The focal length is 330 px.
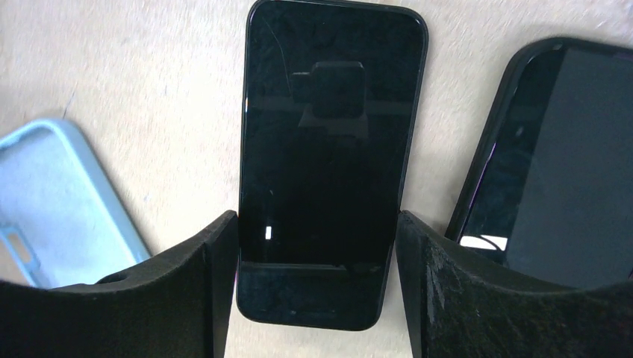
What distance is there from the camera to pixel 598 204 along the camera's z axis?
125 mm

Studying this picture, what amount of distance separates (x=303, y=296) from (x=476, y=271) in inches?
3.79

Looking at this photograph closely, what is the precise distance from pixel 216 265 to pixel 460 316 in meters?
0.07

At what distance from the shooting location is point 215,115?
15.4 centimetres

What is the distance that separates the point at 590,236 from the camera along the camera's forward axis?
12.9 centimetres

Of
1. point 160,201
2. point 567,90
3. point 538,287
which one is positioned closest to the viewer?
point 538,287

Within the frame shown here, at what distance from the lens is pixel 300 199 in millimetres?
146

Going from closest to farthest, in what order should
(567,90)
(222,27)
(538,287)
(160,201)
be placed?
(538,287) → (567,90) → (222,27) → (160,201)

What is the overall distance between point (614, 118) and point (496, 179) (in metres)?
0.04

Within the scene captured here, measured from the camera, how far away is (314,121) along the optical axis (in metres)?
0.14

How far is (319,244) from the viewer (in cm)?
15.0

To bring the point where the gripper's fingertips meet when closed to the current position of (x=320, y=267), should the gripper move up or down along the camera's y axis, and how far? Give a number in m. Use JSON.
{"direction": "down", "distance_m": 0.024}

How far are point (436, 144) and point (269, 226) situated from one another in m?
0.08

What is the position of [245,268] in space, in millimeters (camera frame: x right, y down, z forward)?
(-37, 40, 155)

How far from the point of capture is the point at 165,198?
171mm

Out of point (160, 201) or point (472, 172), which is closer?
point (472, 172)

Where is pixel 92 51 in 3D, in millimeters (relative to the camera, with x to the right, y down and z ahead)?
(-111, -64, 155)

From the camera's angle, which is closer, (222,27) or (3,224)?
(222,27)

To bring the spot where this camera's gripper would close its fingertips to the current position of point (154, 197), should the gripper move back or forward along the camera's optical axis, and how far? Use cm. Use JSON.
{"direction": "forward", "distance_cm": 2.2}

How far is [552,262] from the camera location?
134 millimetres

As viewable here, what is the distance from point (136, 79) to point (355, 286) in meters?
0.14

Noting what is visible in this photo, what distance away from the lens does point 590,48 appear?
0.11 meters

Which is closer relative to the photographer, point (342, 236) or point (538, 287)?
point (538, 287)

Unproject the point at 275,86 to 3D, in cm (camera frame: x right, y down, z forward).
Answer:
(-2.0, -4.1, 13.6)

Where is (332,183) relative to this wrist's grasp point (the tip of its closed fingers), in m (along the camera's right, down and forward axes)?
(0.006, -0.015, -0.006)

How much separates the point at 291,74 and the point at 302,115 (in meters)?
0.02

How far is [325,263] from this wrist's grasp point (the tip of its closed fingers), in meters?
0.02
